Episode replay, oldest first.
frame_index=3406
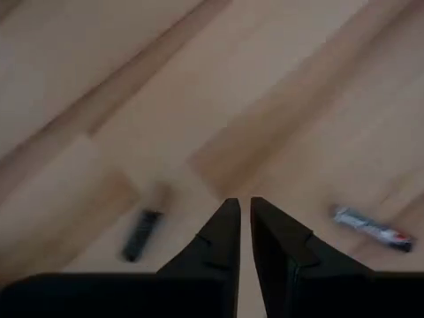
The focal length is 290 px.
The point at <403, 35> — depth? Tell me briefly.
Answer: It's about 0.139 meters away.
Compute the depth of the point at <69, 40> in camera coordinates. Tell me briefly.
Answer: About 0.143 meters.
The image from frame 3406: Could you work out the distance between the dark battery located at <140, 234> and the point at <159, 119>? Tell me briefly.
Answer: Roughly 0.062 meters.
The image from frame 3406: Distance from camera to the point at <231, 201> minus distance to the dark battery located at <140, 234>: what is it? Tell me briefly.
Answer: Approximately -0.052 meters.
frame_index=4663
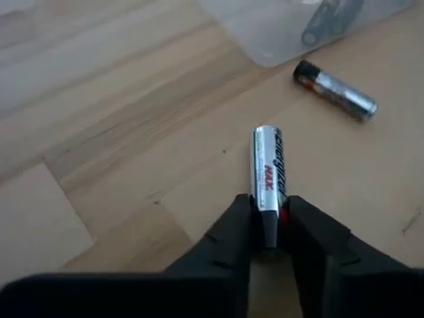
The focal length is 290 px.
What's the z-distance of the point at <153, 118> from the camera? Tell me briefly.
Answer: Approximately 0.111 meters.
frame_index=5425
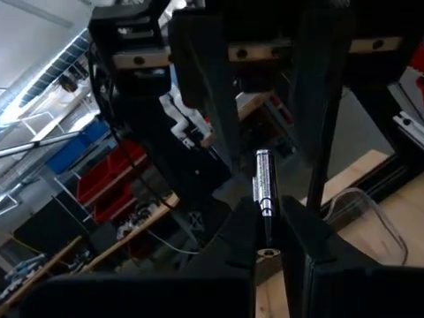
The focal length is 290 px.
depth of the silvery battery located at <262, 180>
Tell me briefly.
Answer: Depth: 0.107 meters.
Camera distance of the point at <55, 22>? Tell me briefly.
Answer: Approximately 3.254 meters.
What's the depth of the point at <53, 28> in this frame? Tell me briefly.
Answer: Approximately 3.276 meters.
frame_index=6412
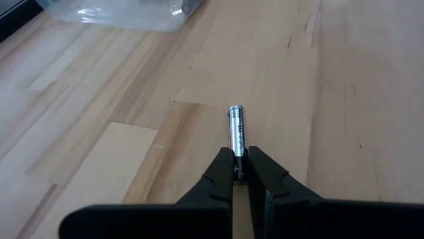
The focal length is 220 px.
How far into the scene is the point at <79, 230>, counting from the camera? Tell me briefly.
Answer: Approximately 0.036 meters.
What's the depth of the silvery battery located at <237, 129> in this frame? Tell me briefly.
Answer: Depth: 0.122 meters.
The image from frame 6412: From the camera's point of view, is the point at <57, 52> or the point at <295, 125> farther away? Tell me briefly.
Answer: It would be the point at <57, 52>.
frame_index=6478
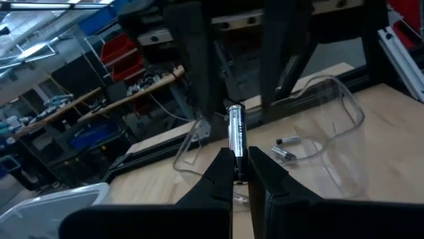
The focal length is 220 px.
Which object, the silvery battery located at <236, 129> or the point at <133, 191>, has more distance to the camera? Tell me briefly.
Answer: The point at <133, 191>, it's more distant.
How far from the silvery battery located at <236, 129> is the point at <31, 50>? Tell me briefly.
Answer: It's about 5.149 meters.
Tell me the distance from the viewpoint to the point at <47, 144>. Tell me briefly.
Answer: The camera is 3.045 meters from the point at <47, 144>.
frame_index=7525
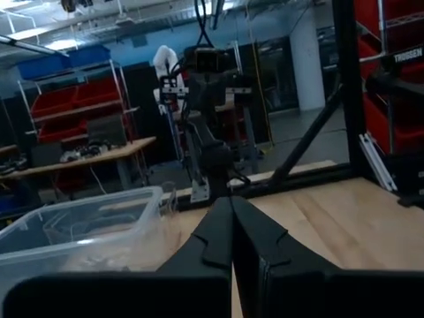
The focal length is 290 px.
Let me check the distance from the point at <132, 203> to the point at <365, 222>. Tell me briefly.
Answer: Straight line: 0.426 meters.
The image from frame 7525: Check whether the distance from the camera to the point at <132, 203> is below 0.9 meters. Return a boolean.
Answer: true
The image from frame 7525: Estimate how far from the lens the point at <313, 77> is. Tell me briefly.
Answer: About 4.383 meters.
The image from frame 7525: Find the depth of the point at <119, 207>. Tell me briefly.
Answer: 0.468 meters, roughly.
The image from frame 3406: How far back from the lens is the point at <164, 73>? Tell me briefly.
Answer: Roughly 0.144 meters from the viewpoint.
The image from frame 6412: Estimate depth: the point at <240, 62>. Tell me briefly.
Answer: It's 0.172 meters away.
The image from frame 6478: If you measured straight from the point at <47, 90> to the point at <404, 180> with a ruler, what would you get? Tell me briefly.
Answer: Close to 5.132 meters.
